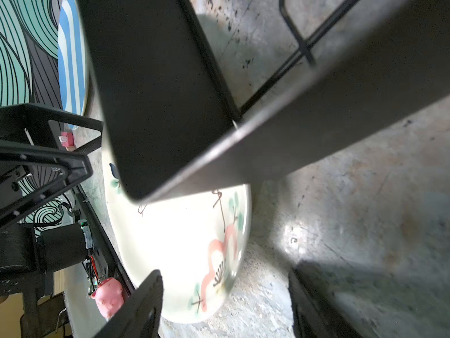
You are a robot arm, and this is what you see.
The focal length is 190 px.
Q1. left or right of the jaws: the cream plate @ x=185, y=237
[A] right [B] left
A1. B

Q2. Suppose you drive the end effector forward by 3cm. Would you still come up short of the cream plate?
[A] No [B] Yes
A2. B

